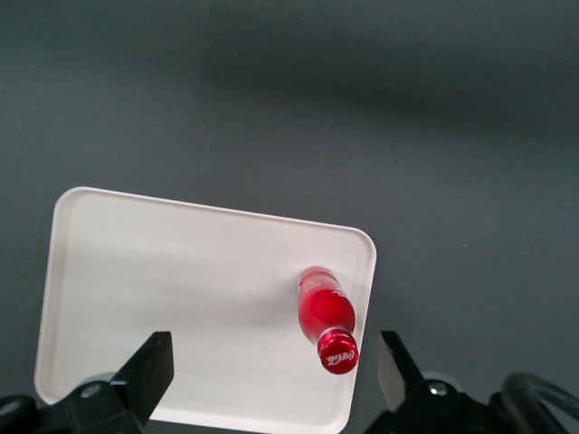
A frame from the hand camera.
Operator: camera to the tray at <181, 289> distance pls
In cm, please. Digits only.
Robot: 40.3
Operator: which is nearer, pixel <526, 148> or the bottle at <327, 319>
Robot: bottle at <327, 319>
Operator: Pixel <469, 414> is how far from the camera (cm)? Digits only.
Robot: 9.1
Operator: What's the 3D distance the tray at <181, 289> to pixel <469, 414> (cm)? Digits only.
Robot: 36.0
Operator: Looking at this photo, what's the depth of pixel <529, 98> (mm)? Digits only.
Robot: 415
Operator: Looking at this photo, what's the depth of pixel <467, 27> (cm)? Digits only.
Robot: 40.6
